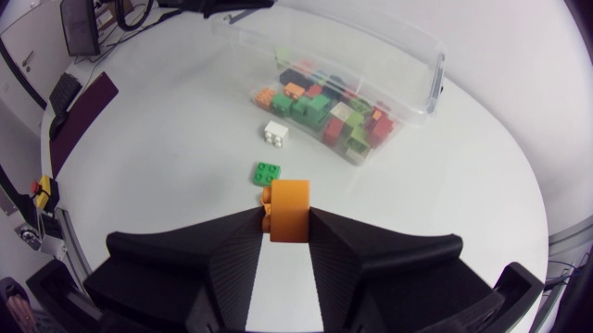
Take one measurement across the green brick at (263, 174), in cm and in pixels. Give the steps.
True span ~ 3.3 cm
Edge pixels: (255, 172), (278, 178)
Apparent span = sqrt((278 - 255)**2 + (178 - 172)**2) = 24 px
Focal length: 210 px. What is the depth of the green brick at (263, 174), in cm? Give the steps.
Depth = focal length * true span / apparent span = 210 * 3.3 / 24 = 28.9 cm
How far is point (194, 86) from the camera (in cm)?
41.0
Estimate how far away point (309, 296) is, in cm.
23.5
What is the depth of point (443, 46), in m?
0.20
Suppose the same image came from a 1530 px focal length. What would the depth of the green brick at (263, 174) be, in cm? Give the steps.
Depth = focal length * true span / apparent span = 1530 * 3.3 / 24 = 210.4 cm
